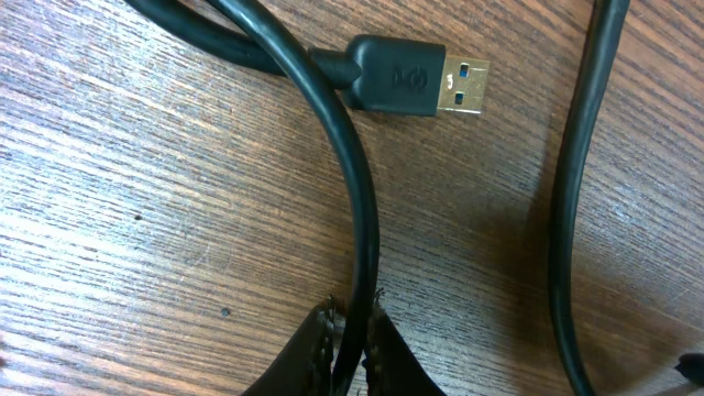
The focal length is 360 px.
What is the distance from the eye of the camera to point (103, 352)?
9.3 cm

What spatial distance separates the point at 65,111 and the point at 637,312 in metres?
0.170

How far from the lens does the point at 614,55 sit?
8.6 centimetres

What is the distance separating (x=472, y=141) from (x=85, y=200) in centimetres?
9.3

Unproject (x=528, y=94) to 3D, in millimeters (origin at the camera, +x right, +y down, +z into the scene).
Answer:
(44, -26, 88)

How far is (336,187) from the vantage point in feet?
0.289

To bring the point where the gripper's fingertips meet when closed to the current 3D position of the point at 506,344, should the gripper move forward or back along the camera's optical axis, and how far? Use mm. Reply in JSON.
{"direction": "forward", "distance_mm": 18}

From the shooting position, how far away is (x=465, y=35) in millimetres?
82

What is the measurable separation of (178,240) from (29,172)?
3.4cm

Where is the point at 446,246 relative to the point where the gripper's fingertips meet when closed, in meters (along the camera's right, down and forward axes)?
(0.027, -0.021, 0.003)

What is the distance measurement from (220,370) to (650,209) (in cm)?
13.4

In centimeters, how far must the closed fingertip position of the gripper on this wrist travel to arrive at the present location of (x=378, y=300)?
1.1

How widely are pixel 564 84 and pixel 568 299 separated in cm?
6.2

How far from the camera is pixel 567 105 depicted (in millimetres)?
91

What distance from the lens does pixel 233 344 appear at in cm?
9.8

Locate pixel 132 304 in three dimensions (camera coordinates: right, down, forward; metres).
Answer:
(-0.056, 0.027, 0.090)

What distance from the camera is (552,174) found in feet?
0.316

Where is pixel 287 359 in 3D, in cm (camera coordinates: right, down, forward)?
(-1.2, 2.9, 6.5)

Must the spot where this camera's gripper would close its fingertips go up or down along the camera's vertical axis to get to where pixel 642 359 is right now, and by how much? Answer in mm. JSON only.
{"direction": "down", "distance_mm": 23}

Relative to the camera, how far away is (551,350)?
0.382ft

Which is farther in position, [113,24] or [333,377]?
[333,377]

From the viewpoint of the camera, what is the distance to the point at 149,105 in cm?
7.6

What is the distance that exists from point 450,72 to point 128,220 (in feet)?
0.272

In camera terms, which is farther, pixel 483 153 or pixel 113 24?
pixel 483 153
